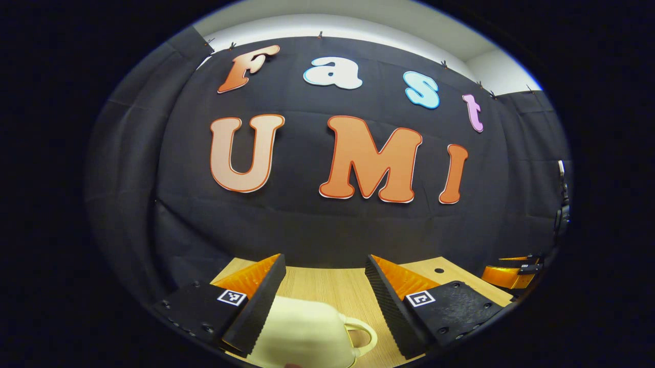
Depth to the surface at (401, 225), please.
A: 10.7 inches
B: 21.1 inches
C: 41.5 inches
D: 5.4 inches
Answer: B
What depth would a depth sensor at the camera report for the surface at (311, 206)?
A: 12.3 inches
B: 7.0 inches
C: 21.6 inches
Answer: C
Can you tell me which is farther away, the surface at (372, 111) or the surface at (353, 233)?
A: the surface at (353, 233)
B: the surface at (372, 111)
Answer: A
Distance from camera to the surface at (383, 210): does it exceed 12 inches?
A: No
B: Yes
Answer: B
depth from camera for the surface at (413, 108)
A: 4.5 inches
B: 9.2 inches
C: 19.1 inches
D: 39.4 inches
Answer: C
